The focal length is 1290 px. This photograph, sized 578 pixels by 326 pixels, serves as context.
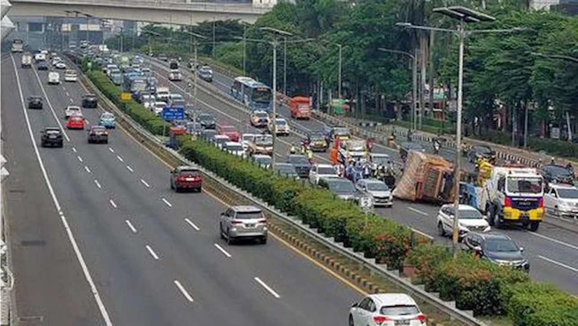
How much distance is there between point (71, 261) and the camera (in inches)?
1651

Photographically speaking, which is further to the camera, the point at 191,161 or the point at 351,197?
the point at 191,161

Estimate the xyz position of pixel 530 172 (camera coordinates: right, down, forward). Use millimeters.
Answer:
(10164, 390, 54219)

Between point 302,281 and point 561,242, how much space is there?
54.9 ft

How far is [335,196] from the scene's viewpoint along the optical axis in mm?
50156

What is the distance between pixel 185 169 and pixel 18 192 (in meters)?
8.13

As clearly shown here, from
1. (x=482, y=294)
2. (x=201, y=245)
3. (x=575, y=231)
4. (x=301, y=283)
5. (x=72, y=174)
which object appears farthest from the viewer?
(x=72, y=174)

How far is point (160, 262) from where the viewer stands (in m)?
42.1

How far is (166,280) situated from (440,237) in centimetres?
1549

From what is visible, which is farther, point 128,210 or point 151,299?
point 128,210

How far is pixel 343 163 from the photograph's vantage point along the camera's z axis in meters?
76.2

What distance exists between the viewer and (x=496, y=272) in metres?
31.6

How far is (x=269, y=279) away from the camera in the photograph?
3884 centimetres

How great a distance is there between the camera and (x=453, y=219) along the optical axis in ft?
158

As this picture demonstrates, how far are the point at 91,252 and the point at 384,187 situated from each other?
823 inches

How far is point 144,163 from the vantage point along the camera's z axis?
77062mm

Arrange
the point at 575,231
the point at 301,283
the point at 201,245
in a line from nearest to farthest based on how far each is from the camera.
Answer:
the point at 301,283 → the point at 201,245 → the point at 575,231

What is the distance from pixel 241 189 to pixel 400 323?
32105 millimetres

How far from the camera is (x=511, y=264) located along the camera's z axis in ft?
130

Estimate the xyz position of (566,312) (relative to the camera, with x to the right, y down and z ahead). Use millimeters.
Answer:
(5704, 3077, 26469)

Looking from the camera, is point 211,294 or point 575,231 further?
point 575,231

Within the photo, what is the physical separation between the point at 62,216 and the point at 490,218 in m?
18.3

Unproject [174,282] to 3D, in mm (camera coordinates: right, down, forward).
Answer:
(-3384, 3544, 38062)
